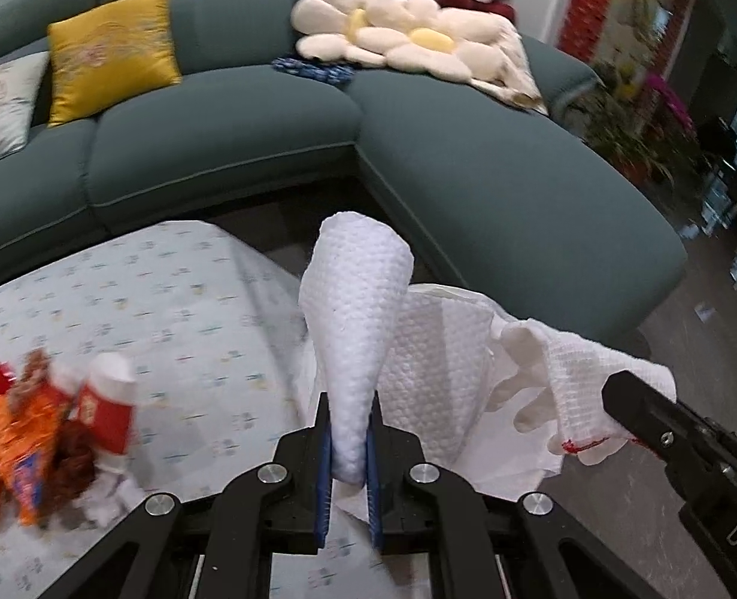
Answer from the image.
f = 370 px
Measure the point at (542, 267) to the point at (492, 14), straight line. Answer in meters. 1.163
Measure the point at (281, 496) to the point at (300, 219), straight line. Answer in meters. 1.120
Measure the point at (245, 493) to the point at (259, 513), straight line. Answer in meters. 0.007
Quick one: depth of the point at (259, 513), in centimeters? 6.3
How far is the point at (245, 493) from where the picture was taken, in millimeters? 68
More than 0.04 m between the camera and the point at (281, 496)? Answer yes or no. yes
